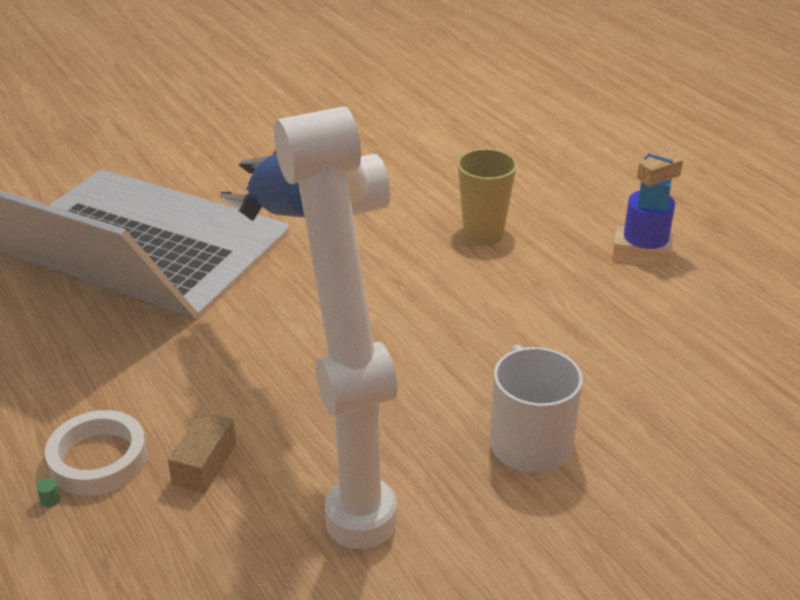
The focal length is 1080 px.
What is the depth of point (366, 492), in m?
1.02
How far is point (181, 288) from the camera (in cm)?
136.9
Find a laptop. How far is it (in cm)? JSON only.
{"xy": [160, 224], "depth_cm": 148.7}
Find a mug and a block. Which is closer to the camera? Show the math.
Mug: pixel (530, 424), depth ≈ 109.2 cm
Block: pixel (659, 169), depth ≈ 134.6 cm
Compare the depths: 109.2 < 134.6
Closer to the camera: mug
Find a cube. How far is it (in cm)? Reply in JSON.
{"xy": [654, 196], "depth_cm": 136.8}
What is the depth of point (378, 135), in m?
1.71
